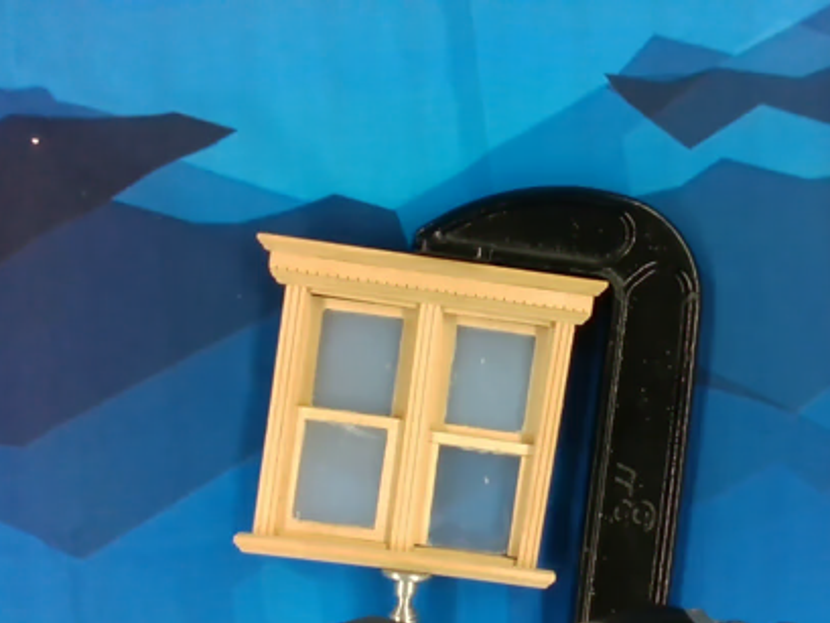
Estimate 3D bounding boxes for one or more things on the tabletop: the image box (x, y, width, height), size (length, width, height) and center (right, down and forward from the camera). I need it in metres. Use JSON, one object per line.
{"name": "black metal c-clamp", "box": [416, 187, 284, 434], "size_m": [0.204, 0.112, 0.020], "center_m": [0.093, 0.034, 0.425]}

